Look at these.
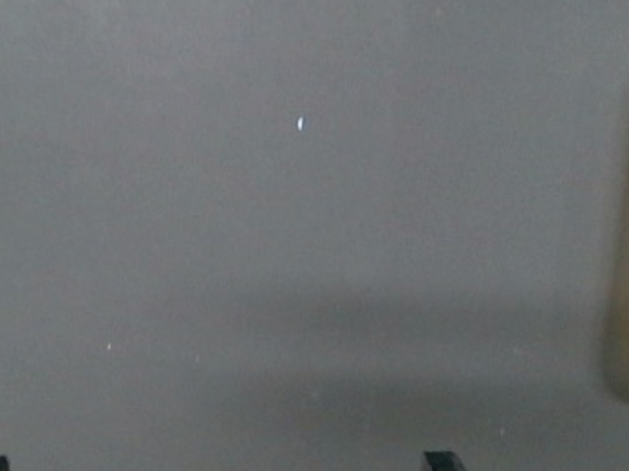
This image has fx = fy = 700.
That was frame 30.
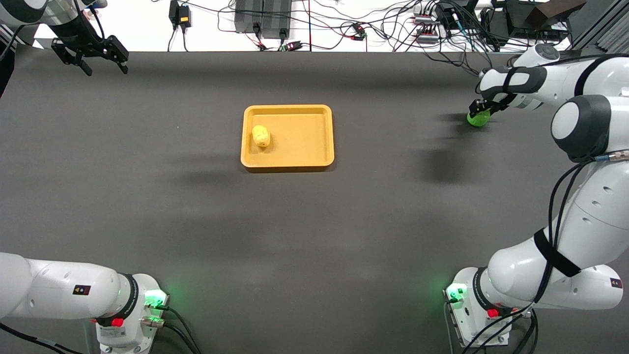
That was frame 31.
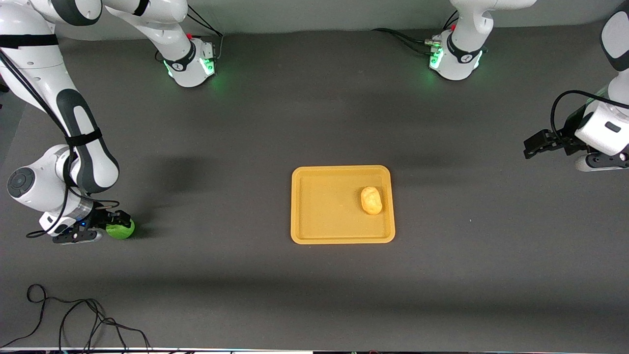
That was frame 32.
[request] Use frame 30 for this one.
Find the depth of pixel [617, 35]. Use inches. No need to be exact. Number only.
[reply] 20
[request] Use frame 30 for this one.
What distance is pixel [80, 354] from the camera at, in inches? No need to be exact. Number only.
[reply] 21
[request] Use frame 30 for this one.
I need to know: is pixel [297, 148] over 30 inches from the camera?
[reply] No
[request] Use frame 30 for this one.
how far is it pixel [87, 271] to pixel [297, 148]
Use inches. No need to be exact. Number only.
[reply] 7
